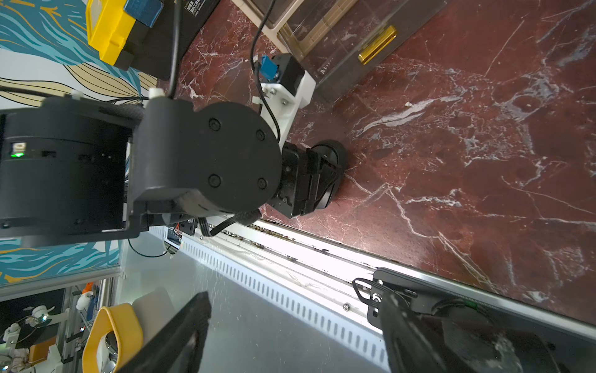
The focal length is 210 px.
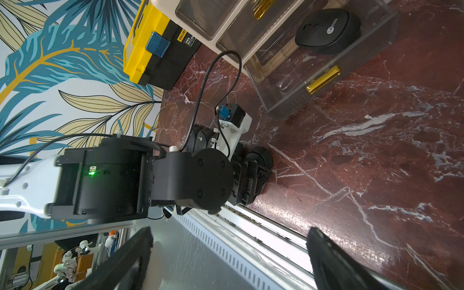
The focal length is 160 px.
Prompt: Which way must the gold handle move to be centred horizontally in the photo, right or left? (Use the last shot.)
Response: left

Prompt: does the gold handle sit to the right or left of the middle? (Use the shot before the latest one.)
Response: right

